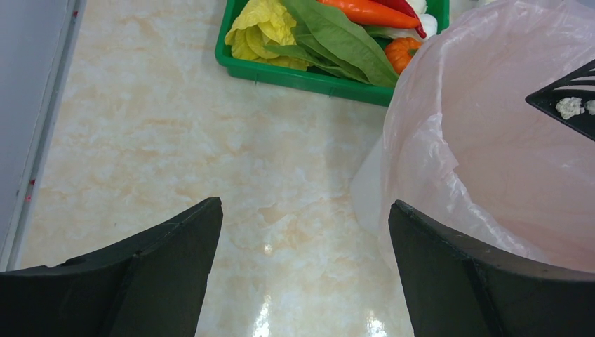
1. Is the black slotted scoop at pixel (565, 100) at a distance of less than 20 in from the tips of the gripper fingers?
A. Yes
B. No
A.
